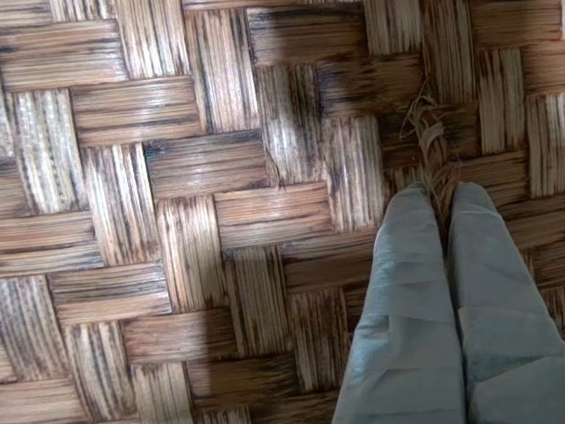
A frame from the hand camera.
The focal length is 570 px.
How long would a straight line from the point at [249, 72] to the point at [407, 42] be in mm? No need to be exact. Write numbers in words.
Thirty-seven millimetres
Camera-to-lid at [178, 148] range in mm? No need to be exact. Write numbers in words.
One hundred thirty-three millimetres
Let me know the depth of the point at [109, 371]. I need it in mm. No need to be exact. Write numbers in words.
One hundred forty-five millimetres
Please give distance of the point at [242, 168] from the lid at [178, 148]. I need it in mm. No need to be exact. Write numbers in words.
Fourteen millimetres
What distance separates the point at [121, 309] from the camera in mm? No need to be exact. Write numbers in words.
One hundred forty-one millimetres
Tell me how far into the scene the point at [407, 42] sits, measured from the camera. I need it in mm. No need to be exact. Write numbers in words.
One hundred twenty-nine millimetres
Give the depth of the point at [242, 168] relative to the camera. I need it in mm. No need to be exact. Write numbers in words.
One hundred thirty-four millimetres
distance the point at [93, 162] and the point at [121, 309]
I need it in mm. No need to be exact. Write numbers in words.
Thirty-four millimetres
